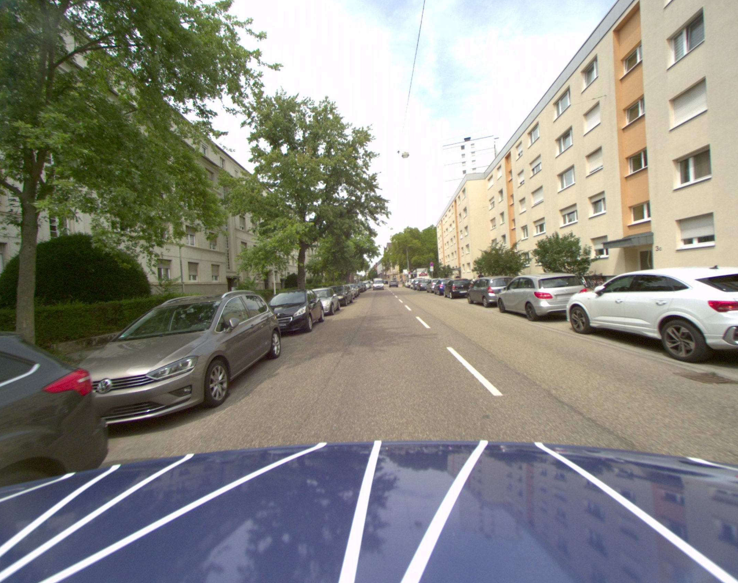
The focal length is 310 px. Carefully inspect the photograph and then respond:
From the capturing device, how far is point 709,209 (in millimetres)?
12378

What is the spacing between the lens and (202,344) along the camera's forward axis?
460 cm

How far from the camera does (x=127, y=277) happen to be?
467 inches

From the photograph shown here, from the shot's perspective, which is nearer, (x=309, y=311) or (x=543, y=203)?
(x=309, y=311)

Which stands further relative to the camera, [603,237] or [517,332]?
[603,237]

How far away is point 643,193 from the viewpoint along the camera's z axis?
53.2 ft

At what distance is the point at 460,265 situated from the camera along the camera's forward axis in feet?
179

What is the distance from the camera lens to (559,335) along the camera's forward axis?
8.50 m

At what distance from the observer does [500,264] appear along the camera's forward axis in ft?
95.5

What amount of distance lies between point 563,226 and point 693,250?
11.4 meters

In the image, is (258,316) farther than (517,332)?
No

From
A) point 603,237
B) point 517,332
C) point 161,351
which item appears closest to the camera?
point 161,351

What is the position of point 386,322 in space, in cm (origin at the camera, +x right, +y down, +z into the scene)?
(67, 121, 1215)

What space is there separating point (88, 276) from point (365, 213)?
2283 cm

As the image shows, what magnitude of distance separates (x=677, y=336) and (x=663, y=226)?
1369 cm

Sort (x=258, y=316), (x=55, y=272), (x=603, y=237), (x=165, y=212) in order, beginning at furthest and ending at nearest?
(x=603, y=237) > (x=55, y=272) > (x=165, y=212) > (x=258, y=316)

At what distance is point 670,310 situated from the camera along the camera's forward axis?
5.27 metres

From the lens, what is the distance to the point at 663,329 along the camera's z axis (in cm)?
542

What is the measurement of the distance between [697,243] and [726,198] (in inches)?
88.5

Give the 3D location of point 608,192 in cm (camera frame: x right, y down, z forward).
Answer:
(1449, -597, 1839)

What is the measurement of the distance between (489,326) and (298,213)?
23667mm

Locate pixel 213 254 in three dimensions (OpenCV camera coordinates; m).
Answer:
(-14.55, -3.46, 29.82)

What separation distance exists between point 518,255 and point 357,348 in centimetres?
2711
